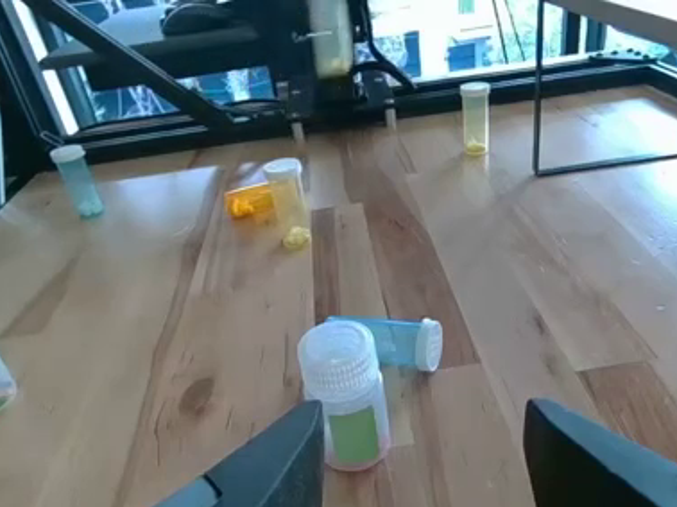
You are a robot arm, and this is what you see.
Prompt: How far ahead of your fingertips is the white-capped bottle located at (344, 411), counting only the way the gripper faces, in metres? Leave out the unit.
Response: 0.113

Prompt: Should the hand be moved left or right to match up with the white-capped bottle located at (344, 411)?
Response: left

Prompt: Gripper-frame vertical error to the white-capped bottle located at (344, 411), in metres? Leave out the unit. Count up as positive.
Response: -0.060

